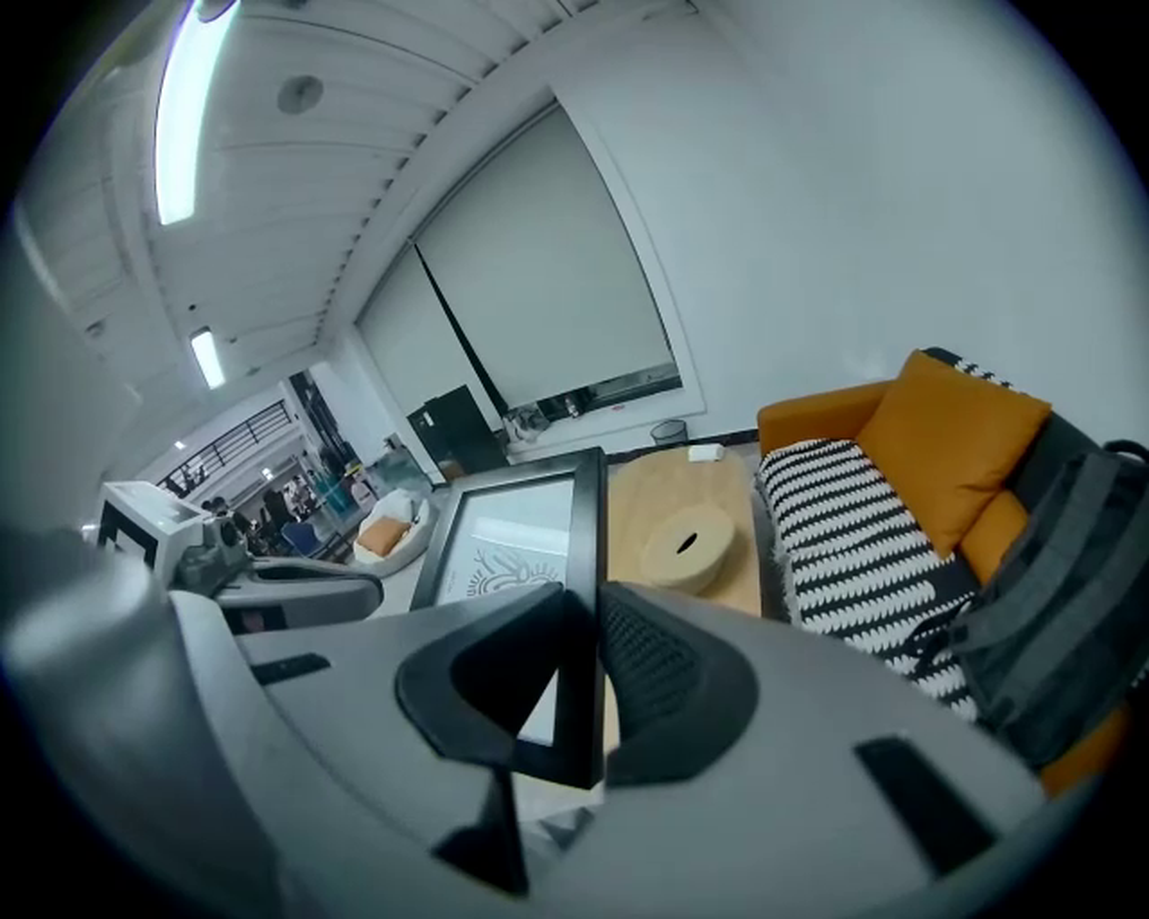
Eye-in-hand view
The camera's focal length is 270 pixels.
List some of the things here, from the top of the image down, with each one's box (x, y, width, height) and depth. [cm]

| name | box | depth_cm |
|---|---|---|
| window blind | [418, 111, 253, 296] | 167.2 |
| window blind | [359, 249, 142, 180] | 263.9 |
| trash bin | [650, 420, 38, 27] | 163.8 |
| small white box | [688, 443, 37, 20] | 86.9 |
| white beanbag chair | [352, 490, 84, 88] | 238.0 |
| round beige box | [641, 504, 93, 90] | 51.2 |
| orange cushion | [355, 517, 56, 39] | 209.8 |

